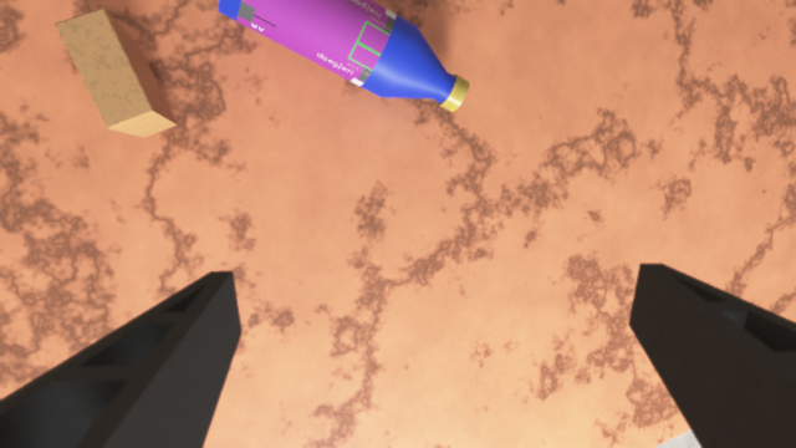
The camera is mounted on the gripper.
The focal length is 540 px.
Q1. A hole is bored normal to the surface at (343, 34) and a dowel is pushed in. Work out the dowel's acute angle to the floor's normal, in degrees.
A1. 19°

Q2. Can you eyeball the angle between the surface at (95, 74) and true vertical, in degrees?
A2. 90°

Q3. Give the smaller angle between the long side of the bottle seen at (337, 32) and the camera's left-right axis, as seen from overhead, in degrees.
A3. 25°

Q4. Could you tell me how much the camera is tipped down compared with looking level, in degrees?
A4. 73°

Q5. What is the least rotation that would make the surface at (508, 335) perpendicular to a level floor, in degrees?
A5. 90°

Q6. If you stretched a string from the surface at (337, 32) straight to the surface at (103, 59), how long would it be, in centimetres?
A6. 16.7cm

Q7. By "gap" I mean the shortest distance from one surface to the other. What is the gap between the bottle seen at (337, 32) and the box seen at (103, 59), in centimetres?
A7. 6.6cm

